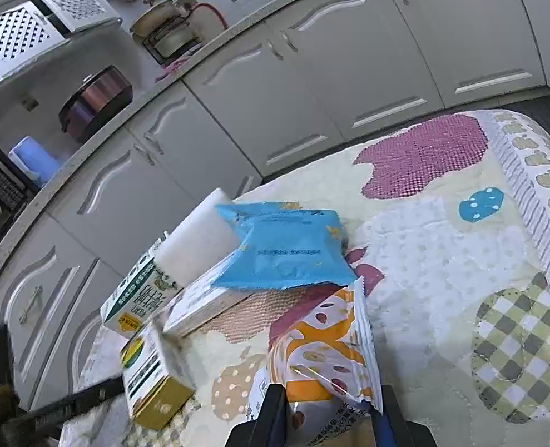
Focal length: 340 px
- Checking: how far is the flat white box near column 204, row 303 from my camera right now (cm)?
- Approximately 26.6 cm.
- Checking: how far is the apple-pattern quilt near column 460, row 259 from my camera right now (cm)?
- Approximately 17.4 cm.
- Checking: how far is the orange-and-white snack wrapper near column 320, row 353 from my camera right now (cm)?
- Approximately 12.2 cm.
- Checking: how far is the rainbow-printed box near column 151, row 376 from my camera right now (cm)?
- Approximately 22.8 cm.
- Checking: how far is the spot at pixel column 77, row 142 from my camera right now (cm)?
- Approximately 132.4 cm.
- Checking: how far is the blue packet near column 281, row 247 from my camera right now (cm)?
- Approximately 21.4 cm.
